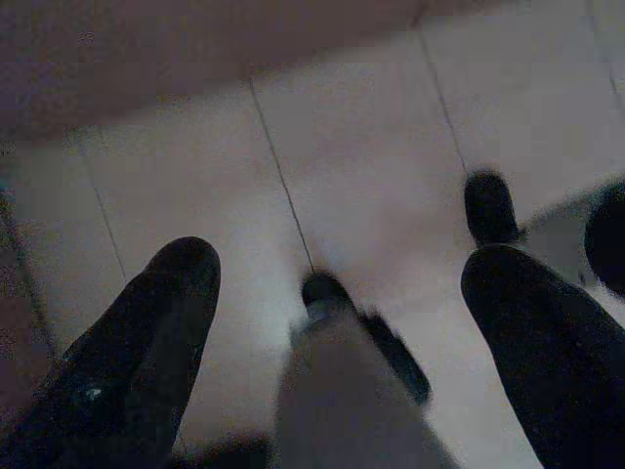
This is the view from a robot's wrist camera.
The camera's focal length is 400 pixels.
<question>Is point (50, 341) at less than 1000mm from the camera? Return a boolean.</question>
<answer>True</answer>
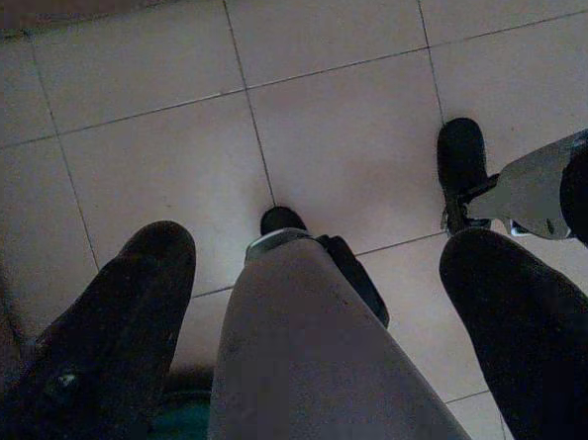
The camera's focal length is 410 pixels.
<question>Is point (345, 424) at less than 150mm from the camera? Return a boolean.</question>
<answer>True</answer>
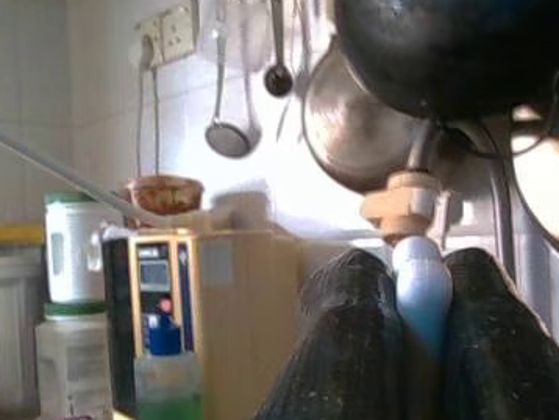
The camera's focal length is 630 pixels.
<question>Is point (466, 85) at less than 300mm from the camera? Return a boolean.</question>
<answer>False</answer>
